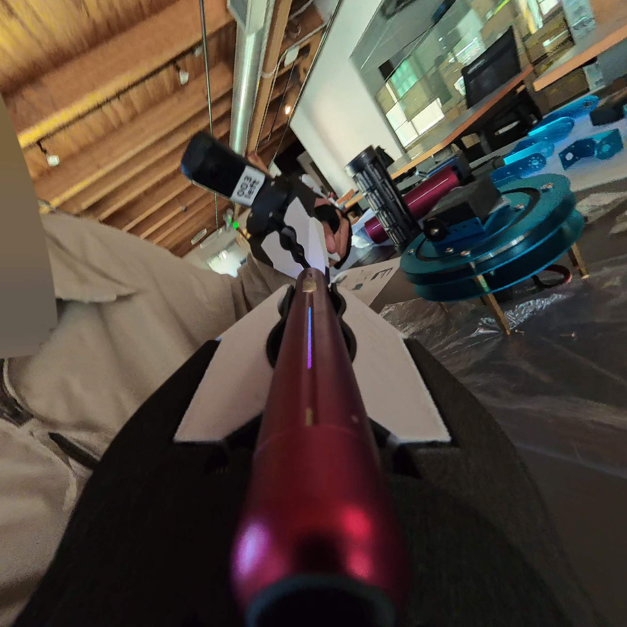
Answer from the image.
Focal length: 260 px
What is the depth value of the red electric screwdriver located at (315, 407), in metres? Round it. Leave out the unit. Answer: 0.06
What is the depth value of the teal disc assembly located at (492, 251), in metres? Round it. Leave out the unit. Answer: 0.17
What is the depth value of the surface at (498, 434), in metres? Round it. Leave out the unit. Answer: 0.06
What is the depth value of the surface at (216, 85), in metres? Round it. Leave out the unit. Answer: 4.02
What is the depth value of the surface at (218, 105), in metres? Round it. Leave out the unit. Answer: 4.51
